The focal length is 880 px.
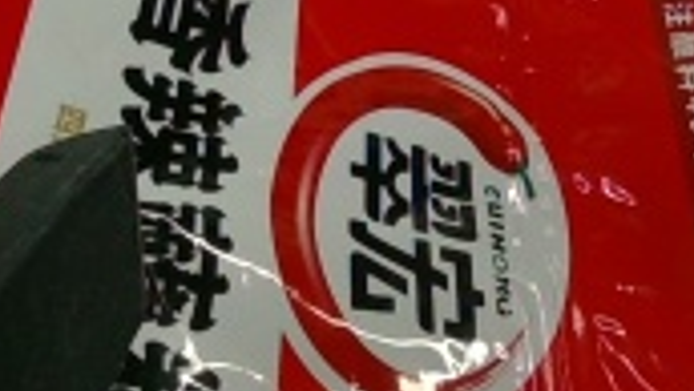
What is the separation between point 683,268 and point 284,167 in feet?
0.28

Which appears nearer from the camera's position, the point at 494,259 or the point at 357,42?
the point at 494,259

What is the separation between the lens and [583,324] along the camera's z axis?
0.584 feet

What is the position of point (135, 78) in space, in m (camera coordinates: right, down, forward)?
(-0.044, -0.025, 0.183)

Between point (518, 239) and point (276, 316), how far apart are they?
0.05 metres

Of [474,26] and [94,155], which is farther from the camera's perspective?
[474,26]

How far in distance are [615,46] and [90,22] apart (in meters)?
0.12

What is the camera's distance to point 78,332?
8.3cm

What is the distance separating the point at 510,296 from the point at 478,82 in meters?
0.05

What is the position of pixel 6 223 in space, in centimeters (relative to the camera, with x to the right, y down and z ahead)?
(-2.9, 0.2, 7.7)

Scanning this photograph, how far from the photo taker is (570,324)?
0.18 meters

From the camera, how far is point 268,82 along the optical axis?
19.5 cm

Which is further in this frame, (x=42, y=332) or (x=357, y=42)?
(x=357, y=42)

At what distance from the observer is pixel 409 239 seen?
0.597 feet

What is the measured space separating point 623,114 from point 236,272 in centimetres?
9.6

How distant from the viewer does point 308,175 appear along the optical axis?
7.27 inches

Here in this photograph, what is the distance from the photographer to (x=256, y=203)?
0.589 feet

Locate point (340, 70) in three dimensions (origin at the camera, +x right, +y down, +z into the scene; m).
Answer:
(-0.001, -0.029, 0.200)

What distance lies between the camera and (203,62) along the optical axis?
0.628 ft

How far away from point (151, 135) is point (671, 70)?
12.2 cm

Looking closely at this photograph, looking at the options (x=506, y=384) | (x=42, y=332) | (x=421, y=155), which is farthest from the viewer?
(x=421, y=155)

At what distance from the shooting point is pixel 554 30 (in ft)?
0.69

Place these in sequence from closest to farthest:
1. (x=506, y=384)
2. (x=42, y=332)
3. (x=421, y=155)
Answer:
(x=42, y=332)
(x=506, y=384)
(x=421, y=155)
